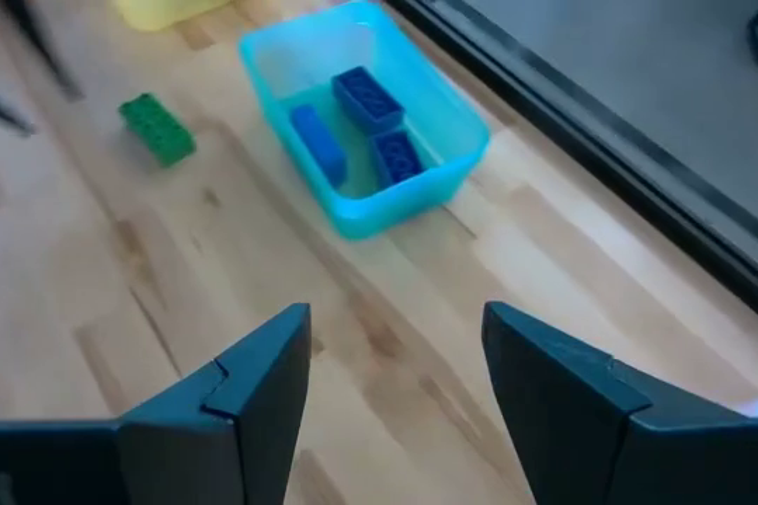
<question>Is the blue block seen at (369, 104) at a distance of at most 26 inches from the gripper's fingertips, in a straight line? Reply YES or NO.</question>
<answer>YES</answer>
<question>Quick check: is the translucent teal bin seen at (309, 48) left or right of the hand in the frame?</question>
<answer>left</answer>
